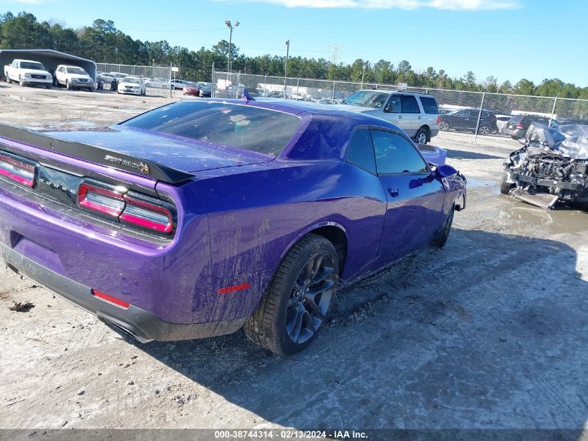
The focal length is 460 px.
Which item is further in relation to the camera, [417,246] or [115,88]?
[115,88]

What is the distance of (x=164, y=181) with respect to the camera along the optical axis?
7.06ft

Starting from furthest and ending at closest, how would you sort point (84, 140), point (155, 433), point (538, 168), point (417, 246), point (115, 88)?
point (115, 88)
point (538, 168)
point (417, 246)
point (84, 140)
point (155, 433)

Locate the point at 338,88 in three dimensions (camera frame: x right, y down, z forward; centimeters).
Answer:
(279, -831, 2908)

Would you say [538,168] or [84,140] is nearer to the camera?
[84,140]

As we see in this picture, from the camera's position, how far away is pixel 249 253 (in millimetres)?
2430

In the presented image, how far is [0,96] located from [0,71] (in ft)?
68.2

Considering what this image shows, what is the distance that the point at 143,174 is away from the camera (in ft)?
7.26

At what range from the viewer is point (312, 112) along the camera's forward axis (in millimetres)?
3480

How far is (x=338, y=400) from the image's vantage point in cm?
268

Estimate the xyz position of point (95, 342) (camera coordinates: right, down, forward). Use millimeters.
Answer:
(-1302, 798, 3019)

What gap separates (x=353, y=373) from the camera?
9.68 feet

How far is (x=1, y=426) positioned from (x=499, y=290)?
4.14 m

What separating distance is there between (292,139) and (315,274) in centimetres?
92

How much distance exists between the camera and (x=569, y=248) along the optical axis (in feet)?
20.5

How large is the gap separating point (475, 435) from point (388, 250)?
5.56 feet

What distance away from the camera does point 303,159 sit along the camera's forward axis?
3.03 m

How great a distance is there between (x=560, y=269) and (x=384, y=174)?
2.99 m

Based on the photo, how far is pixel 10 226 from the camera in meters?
2.63

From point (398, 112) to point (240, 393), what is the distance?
12.1 meters

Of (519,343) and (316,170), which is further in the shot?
(519,343)

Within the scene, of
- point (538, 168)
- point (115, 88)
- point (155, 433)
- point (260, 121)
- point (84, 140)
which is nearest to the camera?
point (155, 433)

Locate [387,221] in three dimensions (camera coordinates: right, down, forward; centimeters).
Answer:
(75, 1, 371)
